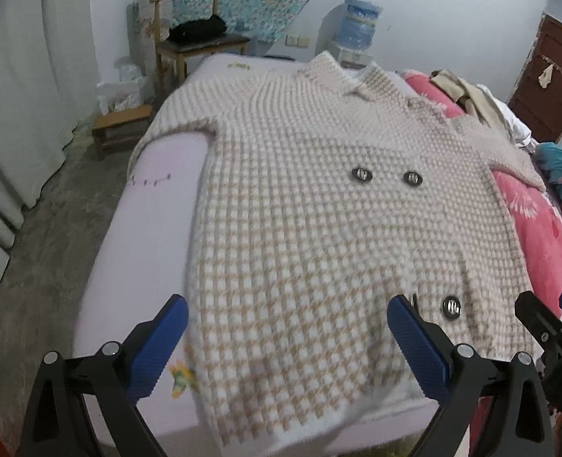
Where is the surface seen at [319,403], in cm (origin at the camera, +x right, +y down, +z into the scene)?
(2.6, 11.9, 13.6)

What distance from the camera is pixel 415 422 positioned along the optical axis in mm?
136

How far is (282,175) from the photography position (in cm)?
25.2

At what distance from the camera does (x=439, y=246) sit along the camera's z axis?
21.1cm

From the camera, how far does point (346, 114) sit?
0.352m

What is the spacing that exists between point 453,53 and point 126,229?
7.181 feet

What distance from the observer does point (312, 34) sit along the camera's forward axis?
1275 mm

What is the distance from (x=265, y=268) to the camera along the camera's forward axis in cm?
18.8

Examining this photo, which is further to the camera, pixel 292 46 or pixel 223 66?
pixel 292 46

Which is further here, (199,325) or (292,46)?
(292,46)

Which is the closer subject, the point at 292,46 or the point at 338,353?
the point at 338,353

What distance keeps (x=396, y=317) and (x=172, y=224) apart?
196 mm

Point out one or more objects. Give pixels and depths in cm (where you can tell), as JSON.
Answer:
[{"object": "wooden chair", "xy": [199, 47], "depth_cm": 80.3}, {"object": "large beige-and-white checked knit coat", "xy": [325, 209], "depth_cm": 23.2}, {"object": "pale lilac bed", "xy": [124, 265], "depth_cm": 18.5}, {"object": "blue water bottle", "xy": [359, 21]}]

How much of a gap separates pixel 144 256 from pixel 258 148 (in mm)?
172

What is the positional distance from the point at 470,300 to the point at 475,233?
0.099 meters

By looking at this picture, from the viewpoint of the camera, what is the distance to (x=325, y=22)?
1196 mm

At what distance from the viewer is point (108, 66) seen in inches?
35.45

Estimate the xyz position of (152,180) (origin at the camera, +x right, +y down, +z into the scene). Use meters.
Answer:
(-0.140, -0.053, 0.241)
